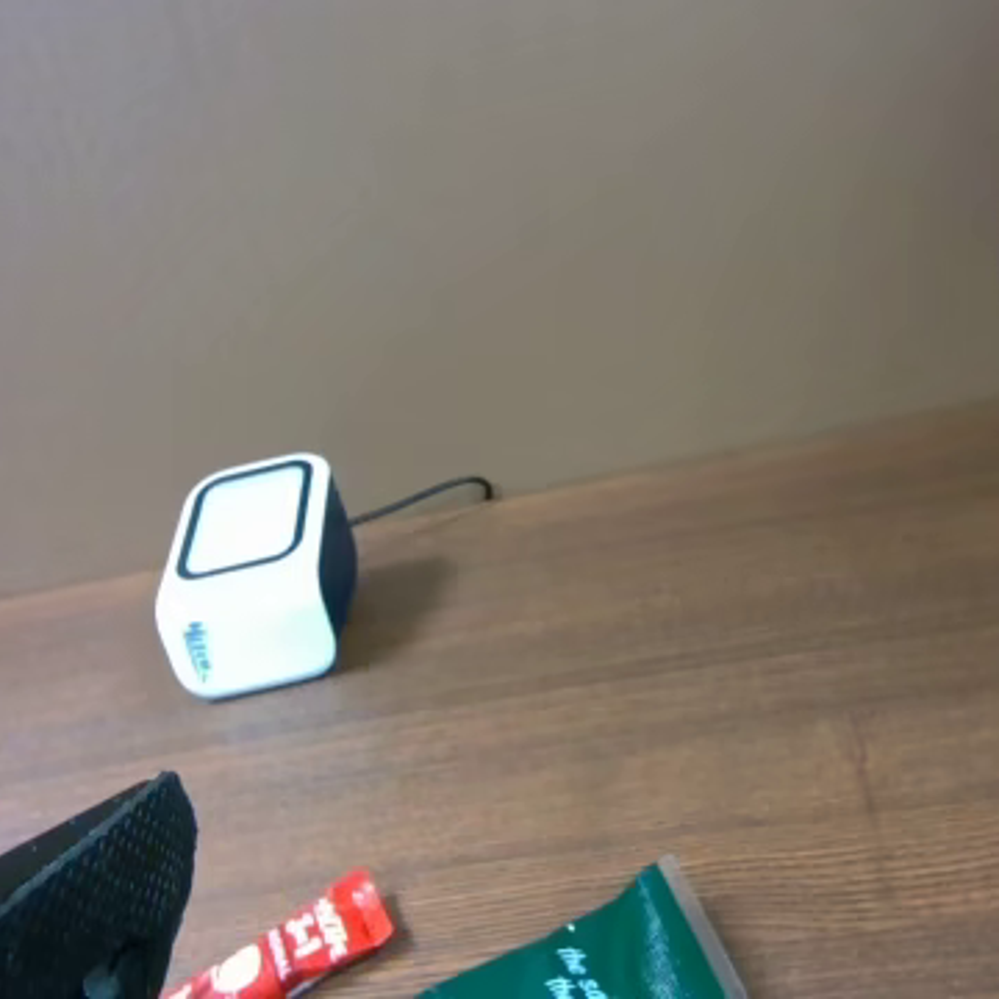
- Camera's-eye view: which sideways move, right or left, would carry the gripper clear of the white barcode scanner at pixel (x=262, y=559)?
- right
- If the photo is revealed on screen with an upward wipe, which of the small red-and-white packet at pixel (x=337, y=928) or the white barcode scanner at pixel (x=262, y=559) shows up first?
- the small red-and-white packet
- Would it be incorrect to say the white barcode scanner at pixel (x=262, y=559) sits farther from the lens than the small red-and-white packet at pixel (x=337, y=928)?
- no
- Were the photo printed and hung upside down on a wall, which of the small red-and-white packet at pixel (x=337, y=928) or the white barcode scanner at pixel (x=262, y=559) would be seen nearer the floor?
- the white barcode scanner
